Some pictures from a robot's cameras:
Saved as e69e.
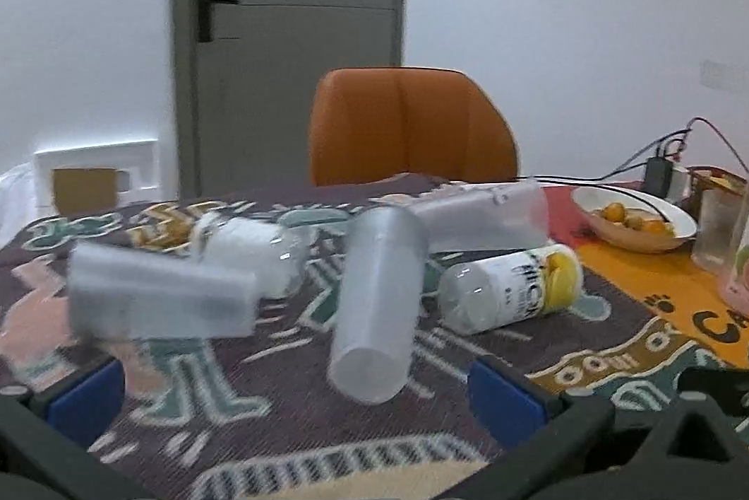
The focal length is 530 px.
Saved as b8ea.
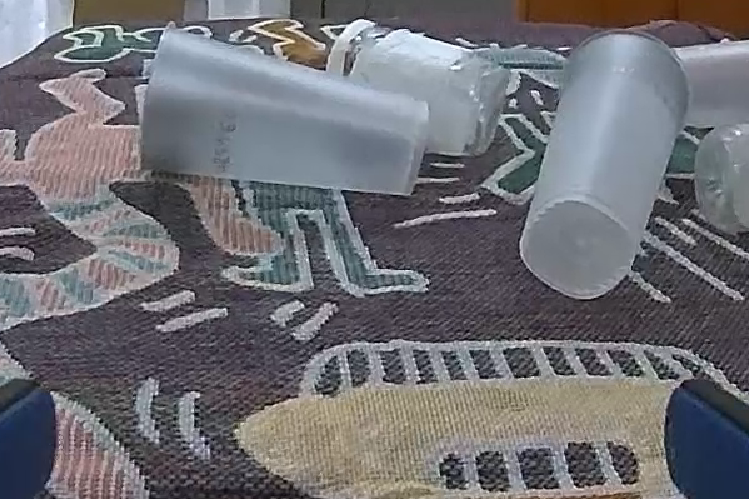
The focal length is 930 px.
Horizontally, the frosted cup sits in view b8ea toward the right.
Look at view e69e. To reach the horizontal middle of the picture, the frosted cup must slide right.
